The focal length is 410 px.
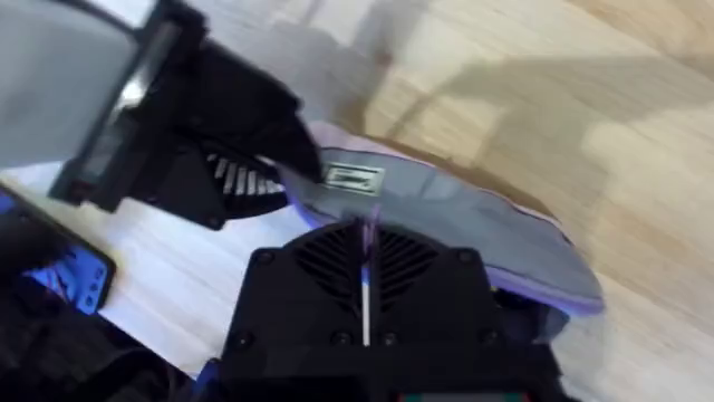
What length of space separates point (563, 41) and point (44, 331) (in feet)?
7.41

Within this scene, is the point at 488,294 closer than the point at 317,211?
Yes

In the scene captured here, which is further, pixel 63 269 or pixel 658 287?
pixel 63 269

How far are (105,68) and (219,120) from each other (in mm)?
53

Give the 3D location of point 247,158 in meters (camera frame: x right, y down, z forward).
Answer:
(-0.062, -0.020, 0.222)

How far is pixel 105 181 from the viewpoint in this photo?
0.590 ft

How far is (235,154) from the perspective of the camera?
21.6cm

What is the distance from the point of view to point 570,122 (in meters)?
0.27

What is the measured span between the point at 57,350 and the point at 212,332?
1898 millimetres

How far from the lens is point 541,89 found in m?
0.27

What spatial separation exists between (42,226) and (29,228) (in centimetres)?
1.1

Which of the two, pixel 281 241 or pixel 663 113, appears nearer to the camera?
pixel 663 113

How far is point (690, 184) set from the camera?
0.868ft

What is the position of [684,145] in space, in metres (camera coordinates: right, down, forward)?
(0.206, -0.032, 0.260)

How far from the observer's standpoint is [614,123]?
0.27 metres

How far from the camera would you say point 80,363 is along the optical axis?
5.719ft

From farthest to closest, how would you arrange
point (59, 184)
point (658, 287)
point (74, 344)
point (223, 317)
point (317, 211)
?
point (74, 344)
point (223, 317)
point (658, 287)
point (317, 211)
point (59, 184)

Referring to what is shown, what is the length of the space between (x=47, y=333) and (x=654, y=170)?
226.1cm

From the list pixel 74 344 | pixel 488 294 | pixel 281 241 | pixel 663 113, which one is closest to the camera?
pixel 488 294

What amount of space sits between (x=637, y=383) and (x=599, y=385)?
0.03 m

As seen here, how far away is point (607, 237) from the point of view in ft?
0.93

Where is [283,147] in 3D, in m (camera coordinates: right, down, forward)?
(-0.043, -0.026, 0.225)

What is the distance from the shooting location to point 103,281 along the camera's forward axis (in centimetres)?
40.5
